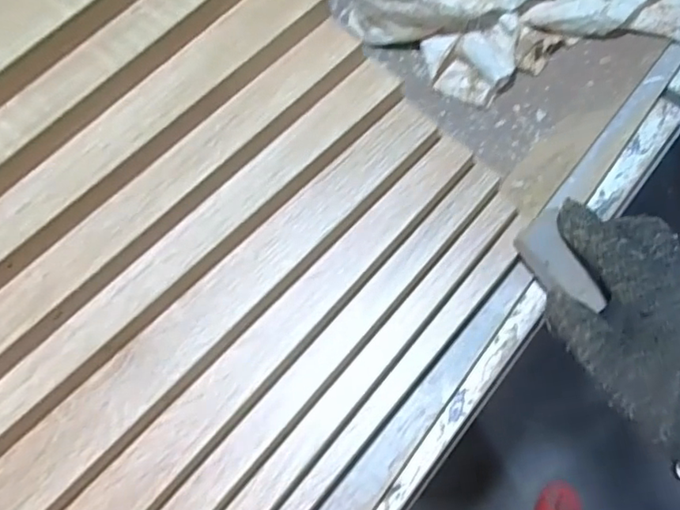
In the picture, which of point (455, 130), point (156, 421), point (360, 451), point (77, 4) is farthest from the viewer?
point (455, 130)

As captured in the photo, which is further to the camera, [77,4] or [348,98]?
[348,98]

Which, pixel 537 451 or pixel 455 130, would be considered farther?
pixel 537 451

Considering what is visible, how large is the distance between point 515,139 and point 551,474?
37.86 inches

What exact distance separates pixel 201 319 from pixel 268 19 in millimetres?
157

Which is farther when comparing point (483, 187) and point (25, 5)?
point (483, 187)

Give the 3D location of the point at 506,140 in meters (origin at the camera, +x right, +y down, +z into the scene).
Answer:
(0.118, -0.081, 0.401)

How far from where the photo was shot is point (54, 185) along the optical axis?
29.1 cm

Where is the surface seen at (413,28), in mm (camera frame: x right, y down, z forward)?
(53, -161, 411)

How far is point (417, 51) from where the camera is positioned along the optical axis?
0.431 metres

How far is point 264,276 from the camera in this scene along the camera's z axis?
31.6 centimetres

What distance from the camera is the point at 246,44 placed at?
1.026 ft

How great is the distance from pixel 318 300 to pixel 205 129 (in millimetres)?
105

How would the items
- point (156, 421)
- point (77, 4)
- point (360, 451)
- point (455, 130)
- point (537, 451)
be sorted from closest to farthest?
point (77, 4)
point (156, 421)
point (360, 451)
point (455, 130)
point (537, 451)

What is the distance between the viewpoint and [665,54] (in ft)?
1.326

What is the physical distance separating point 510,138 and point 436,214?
0.104m

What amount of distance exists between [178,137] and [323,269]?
3.87 inches

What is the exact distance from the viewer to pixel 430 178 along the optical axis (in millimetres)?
334

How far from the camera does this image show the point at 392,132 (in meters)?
0.329

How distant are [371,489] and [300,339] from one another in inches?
4.15

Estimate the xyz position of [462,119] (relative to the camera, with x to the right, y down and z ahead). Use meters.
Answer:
(0.088, -0.097, 0.410)

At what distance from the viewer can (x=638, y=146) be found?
398mm

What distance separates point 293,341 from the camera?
0.321 m
